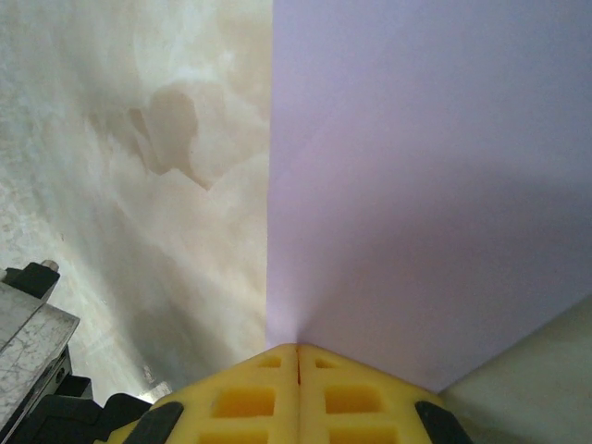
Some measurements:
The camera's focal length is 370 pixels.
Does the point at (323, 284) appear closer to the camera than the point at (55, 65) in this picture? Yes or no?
yes
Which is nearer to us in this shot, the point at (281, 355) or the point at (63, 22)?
the point at (281, 355)
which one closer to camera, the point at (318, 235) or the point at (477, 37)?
the point at (477, 37)
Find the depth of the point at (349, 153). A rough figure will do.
3 inches
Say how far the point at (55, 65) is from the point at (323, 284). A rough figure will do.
6 inches
